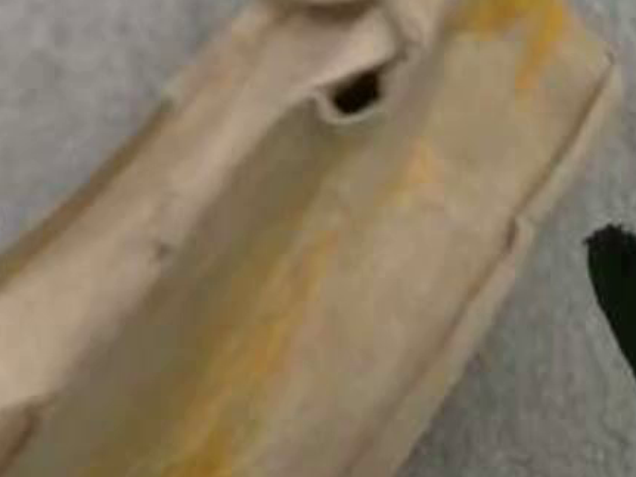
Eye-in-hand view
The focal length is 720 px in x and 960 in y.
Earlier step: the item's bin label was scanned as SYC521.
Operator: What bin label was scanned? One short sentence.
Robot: The scanned bin label was SYC521.
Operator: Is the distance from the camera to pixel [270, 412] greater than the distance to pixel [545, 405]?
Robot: no
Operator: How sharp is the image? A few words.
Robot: Blurry and low in detail
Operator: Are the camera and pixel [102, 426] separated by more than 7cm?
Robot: yes
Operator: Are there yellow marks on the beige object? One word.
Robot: Yes
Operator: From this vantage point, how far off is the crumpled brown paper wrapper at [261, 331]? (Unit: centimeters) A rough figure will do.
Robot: approx. 15cm
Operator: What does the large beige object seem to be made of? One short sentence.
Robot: It seems to be made of paper or thin card.
